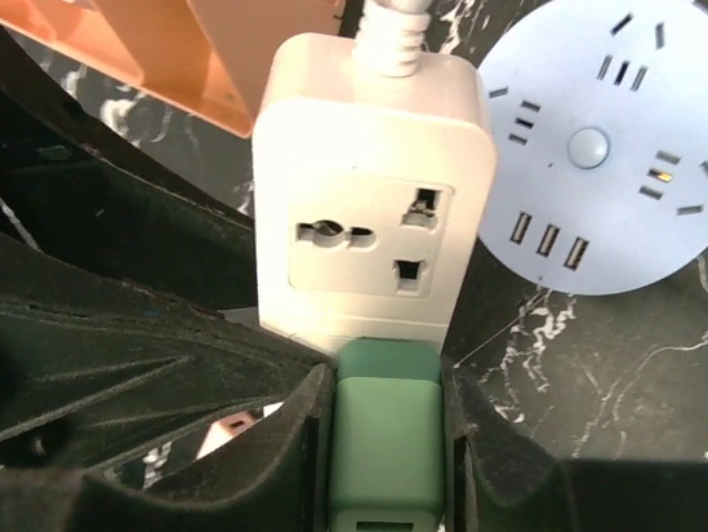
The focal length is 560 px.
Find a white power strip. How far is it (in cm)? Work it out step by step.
Pixel: (370, 138)
Edge pixels: (254, 178), (495, 171)
Span in the image = √((495 - 254)² + (178 - 171)²) = 241 px
True span ≈ 4.9 cm
Depth = focal length × true span / span in the image = 560 × 4.9 / 241 = 11.4 cm
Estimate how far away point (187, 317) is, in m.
0.130
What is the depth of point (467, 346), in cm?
27.3
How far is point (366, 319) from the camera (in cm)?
14.1
